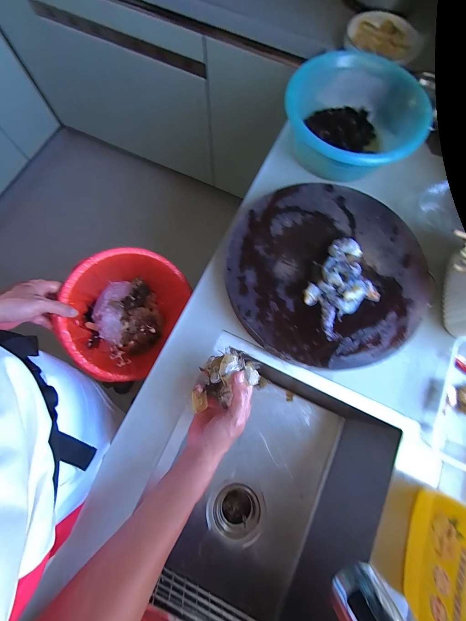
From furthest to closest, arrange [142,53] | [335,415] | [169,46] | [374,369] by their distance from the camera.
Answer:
[142,53]
[169,46]
[335,415]
[374,369]

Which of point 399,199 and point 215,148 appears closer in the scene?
point 399,199

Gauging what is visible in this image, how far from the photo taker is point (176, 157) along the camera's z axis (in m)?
1.701

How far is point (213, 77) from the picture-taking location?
966mm

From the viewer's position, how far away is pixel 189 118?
1.324 meters

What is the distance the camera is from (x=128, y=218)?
1765 mm

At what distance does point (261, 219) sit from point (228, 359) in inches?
11.22

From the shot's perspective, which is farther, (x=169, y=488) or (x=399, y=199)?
(x=399, y=199)

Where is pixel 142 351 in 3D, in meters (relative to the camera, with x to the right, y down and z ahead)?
(-0.234, 0.105, 0.656)

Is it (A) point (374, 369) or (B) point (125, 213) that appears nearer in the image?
(A) point (374, 369)

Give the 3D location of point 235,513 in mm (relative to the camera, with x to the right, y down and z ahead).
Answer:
(5, 504, 634)

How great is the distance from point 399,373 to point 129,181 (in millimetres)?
1863

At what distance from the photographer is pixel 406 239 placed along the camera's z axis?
20.03 inches

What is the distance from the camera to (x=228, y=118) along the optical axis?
1.171 m

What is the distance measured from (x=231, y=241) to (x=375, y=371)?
1.349 ft

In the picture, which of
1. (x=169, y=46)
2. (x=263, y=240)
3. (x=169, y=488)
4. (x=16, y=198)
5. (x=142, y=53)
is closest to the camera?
(x=169, y=488)

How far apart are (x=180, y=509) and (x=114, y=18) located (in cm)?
147.4

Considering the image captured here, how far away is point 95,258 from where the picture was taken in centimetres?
49.1

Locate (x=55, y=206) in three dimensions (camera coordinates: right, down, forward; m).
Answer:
(-1.105, -0.648, 1.589)

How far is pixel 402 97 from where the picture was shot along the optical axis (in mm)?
621

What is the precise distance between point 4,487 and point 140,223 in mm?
1813

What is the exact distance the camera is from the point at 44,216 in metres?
1.567

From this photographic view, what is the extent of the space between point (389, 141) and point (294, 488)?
2.812 ft
